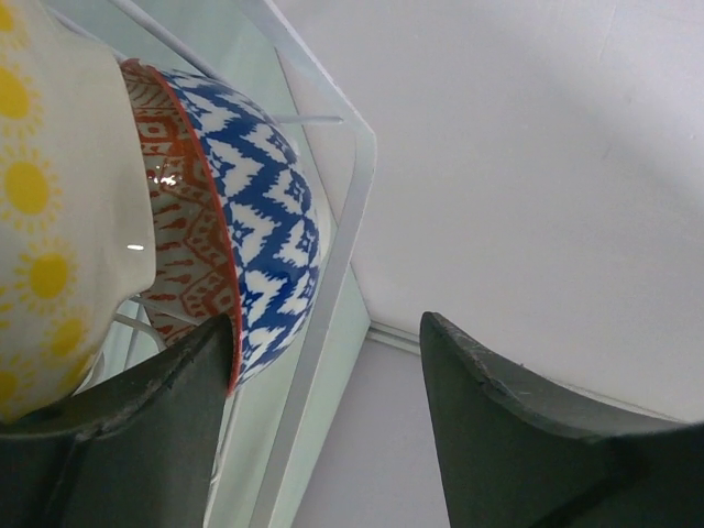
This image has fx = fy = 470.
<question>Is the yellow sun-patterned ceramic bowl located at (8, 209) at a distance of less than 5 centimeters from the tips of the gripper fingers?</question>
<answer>Nope</answer>
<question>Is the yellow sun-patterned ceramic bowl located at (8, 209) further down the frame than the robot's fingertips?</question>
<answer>Nope</answer>
